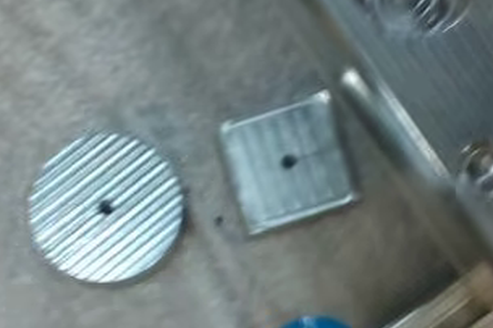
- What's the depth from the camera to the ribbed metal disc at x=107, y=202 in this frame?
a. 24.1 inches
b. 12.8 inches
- b
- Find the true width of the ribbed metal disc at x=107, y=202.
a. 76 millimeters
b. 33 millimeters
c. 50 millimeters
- c
